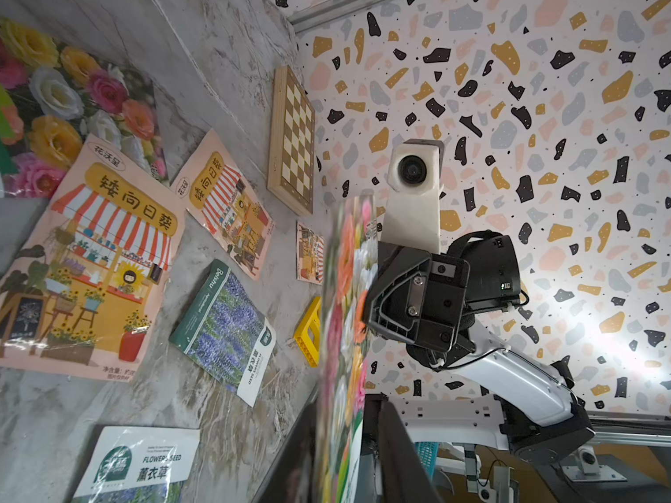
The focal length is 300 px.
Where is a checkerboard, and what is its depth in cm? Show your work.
Pixel: (292, 164)
Endpoints: (289, 206), (297, 80)
Size in pixels = √((297 - 289)² + (206 - 80)²) = 126 px
Actual size ≈ 23.8 cm
Distance = focal length × actual size / size in pixels = 300 × 23.8 / 126 = 56.7 cm
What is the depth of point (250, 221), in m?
0.44
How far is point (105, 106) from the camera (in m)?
0.26
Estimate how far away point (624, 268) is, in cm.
66.7
